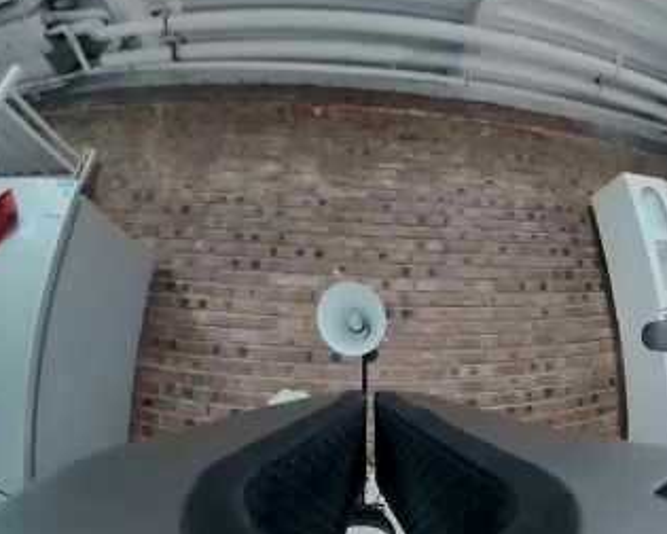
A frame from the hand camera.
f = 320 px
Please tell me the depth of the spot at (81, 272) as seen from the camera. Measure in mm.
809 millimetres
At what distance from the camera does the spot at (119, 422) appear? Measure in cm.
100.7 centimetres
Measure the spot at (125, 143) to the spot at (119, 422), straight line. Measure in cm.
132.6 centimetres
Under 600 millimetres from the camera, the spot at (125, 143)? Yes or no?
No
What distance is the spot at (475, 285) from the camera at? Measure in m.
1.289 metres
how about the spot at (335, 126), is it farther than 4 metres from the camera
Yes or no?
No
